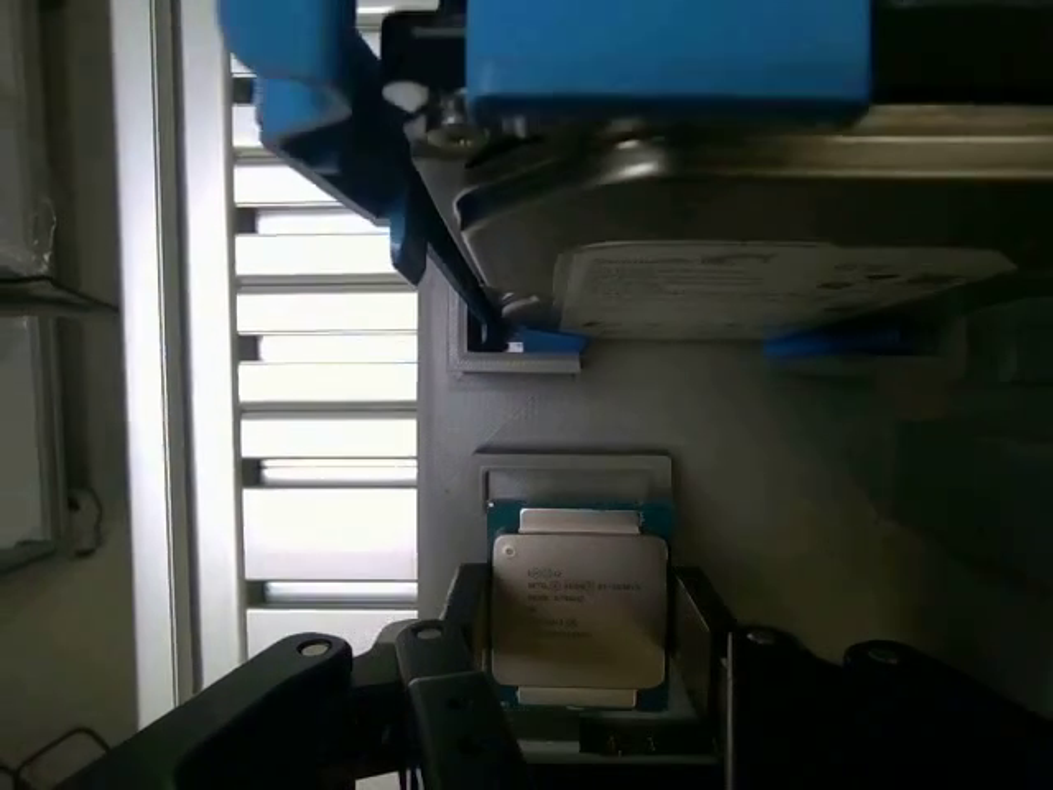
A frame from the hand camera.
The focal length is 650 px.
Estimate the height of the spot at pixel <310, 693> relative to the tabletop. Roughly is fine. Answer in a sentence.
It's 11cm up.
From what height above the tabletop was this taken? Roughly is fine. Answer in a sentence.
The camera is at 20cm.
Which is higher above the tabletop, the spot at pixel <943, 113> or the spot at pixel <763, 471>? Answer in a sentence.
It's the spot at pixel <943, 113>.
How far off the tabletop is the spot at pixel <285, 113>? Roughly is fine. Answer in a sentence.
It's 16cm up.
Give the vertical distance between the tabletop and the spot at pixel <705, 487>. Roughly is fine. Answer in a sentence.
It's 0cm up.
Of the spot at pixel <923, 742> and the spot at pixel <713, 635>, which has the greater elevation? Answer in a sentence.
The spot at pixel <923, 742> is higher.
